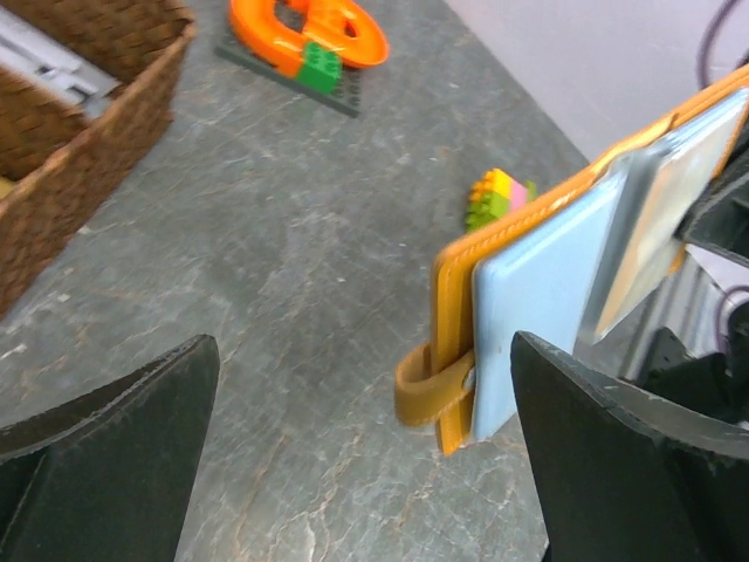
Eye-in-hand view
the green brick seen at (318, 75) forward distance from tips along the gripper's pointing direction: 30.8 cm
fingertip-to-mustard-orange bifold card holder seen at (435, 386) distance: 2.5 cm
